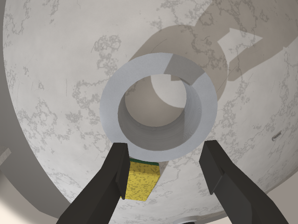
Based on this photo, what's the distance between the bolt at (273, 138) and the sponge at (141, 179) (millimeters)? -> 300
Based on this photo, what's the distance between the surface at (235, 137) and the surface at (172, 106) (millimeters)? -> 137
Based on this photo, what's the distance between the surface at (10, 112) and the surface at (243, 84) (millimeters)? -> 2216
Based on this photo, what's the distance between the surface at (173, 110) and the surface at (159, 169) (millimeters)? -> 95
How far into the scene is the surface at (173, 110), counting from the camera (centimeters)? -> 16.3
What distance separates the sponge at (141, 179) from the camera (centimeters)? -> 17.7
